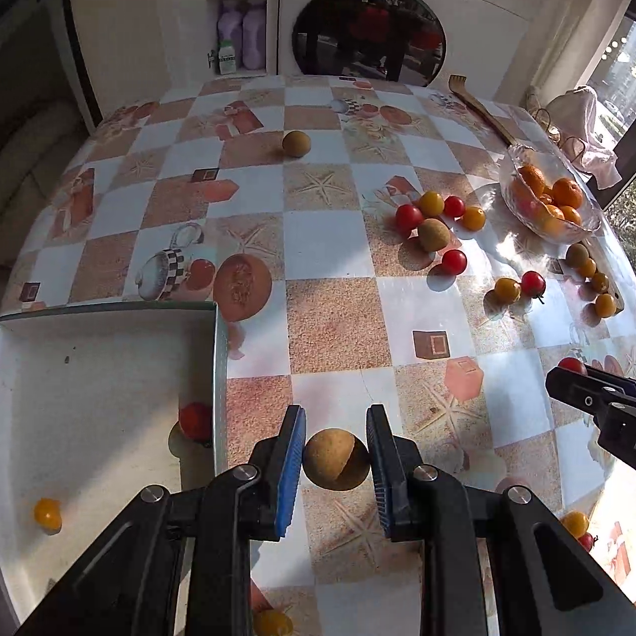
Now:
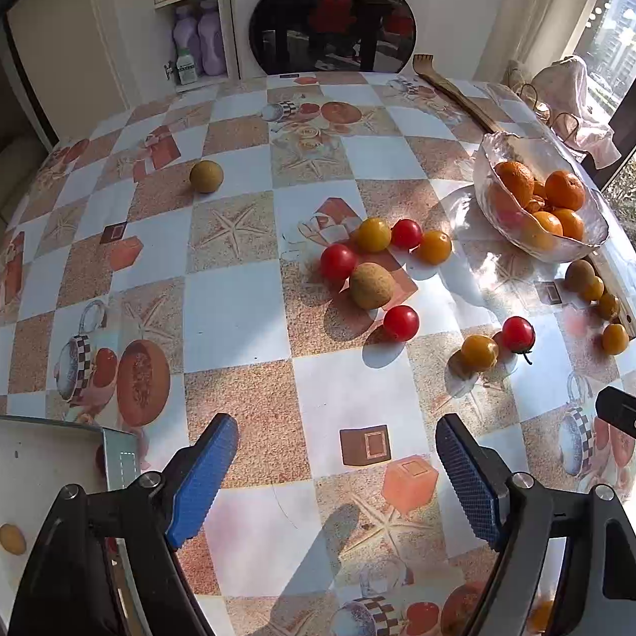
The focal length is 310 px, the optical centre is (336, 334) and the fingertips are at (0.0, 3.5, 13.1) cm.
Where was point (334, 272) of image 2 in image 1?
[406, 222]
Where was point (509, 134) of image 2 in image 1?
[528, 147]
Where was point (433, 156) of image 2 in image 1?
[467, 158]
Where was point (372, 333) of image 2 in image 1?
[432, 268]
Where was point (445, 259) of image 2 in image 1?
[480, 228]
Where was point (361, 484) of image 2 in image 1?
[429, 374]
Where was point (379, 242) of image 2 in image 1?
[437, 208]
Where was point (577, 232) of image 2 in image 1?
[576, 222]
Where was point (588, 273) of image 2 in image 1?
[583, 254]
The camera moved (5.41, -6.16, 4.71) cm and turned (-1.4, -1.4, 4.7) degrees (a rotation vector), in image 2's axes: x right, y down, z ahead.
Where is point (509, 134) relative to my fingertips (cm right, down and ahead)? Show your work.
In image 1: (528, 147)
Lens distortion: too large to triangulate
Depth ≈ 19.7 cm
Right of the camera ≈ 15.2 cm
Down from the camera ≈ -17.4 cm
Offset = (right, down, depth) - fingertips = (15.2, -17.4, 19.7) - (0.0, 3.5, 13.1) = (15.2, -20.9, 6.6) cm
Would closing now pinch that exact spot? no
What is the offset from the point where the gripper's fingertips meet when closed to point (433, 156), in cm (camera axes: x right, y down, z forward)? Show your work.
In image 1: (467, 158)
Lens distortion: too large to triangulate
Depth ≈ 24.1 cm
Right of the camera ≈ 9.0 cm
Down from the camera ≈ -16.3 cm
Offset = (right, down, depth) - fingertips = (9.0, -16.3, 24.1) - (0.0, 3.5, 13.1) = (9.0, -19.8, 11.0) cm
Would closing now pinch that exact spot? no
